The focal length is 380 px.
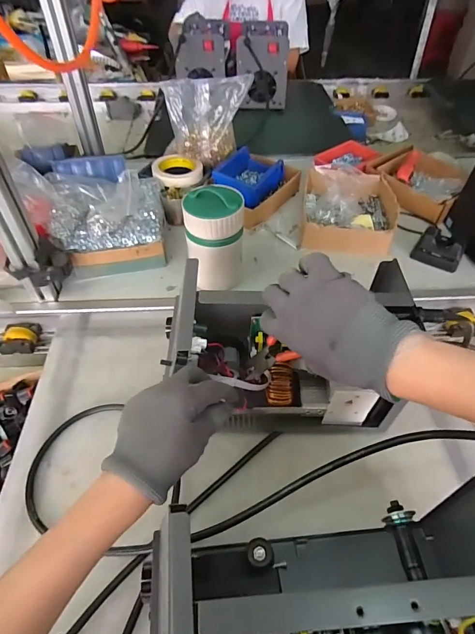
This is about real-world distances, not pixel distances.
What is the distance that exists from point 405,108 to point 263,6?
684 millimetres

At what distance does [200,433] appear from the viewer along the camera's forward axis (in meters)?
0.324

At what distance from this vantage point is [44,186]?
0.667 m

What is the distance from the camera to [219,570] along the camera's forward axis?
307 mm

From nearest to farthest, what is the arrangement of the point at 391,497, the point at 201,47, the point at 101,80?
the point at 391,497, the point at 201,47, the point at 101,80

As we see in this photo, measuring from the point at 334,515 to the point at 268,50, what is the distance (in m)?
1.221

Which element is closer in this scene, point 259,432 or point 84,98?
point 259,432

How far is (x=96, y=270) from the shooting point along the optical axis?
0.652 m

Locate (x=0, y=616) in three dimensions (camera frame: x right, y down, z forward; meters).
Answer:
(-0.148, 0.187, 0.235)

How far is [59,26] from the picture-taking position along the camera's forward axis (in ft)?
2.431

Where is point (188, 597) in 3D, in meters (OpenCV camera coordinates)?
(-0.030, 0.175, 0.234)

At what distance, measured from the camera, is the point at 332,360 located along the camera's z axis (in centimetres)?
31.4

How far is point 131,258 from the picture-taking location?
66.0cm

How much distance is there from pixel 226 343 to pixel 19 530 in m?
0.315

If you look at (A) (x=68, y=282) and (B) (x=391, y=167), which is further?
(B) (x=391, y=167)

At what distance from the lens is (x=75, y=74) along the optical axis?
0.806m

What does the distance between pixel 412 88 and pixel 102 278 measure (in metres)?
1.551

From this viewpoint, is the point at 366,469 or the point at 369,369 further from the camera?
the point at 366,469

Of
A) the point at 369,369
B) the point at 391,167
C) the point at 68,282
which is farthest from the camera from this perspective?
the point at 391,167

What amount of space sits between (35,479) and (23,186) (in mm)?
491

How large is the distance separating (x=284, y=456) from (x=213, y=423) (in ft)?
0.559

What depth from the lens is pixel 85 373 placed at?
0.553 meters

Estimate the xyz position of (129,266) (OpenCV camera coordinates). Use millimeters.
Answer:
(-190, -88, 661)
